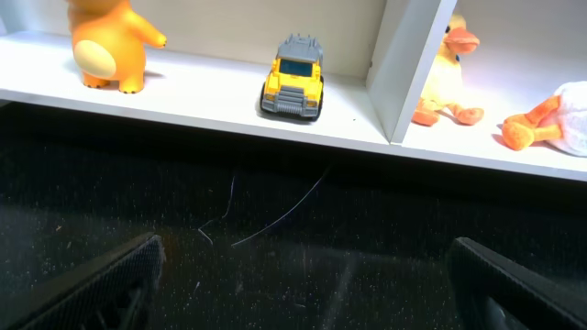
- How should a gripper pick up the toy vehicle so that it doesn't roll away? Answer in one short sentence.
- Grip it gently by both sides of its body and lift it straight up.
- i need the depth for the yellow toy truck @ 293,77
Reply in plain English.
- From the lens, the yellow toy truck @ 293,77 is about 12.0 in away.
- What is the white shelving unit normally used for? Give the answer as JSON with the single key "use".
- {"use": "storing or displaying items"}
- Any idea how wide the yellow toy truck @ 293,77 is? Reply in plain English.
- Side to side, the width of the yellow toy truck @ 293,77 is about 2.2 in.
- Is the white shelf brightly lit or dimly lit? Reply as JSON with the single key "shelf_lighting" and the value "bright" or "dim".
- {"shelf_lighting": "bright"}
